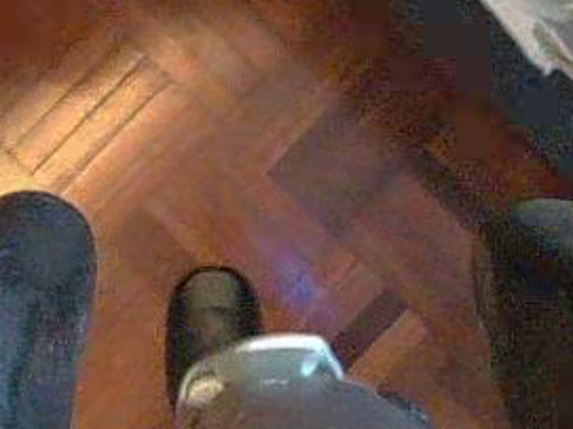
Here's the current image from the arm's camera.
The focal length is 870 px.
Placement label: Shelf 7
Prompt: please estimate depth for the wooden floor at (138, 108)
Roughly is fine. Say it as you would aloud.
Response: Six hundred forty-seven millimetres.

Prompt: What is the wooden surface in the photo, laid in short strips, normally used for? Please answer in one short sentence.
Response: It is normally used as flooring for people to walk on.

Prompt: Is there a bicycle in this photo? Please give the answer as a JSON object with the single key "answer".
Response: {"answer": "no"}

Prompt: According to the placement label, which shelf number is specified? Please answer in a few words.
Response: Shelf 7

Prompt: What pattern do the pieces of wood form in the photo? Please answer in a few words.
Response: A parquet pattern of strips

